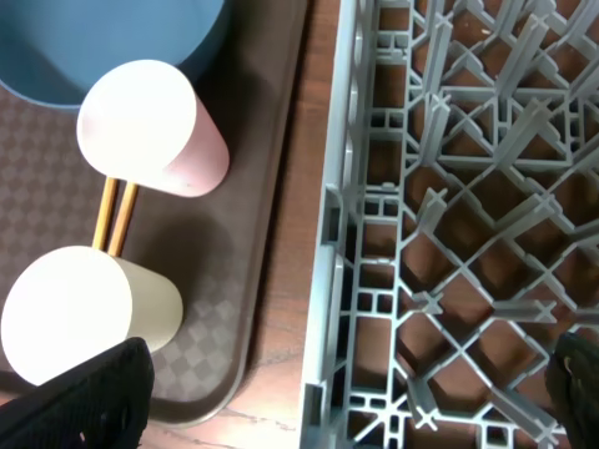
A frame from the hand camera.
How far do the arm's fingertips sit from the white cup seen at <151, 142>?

8.0 inches

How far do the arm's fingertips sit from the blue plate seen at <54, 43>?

15.8 inches

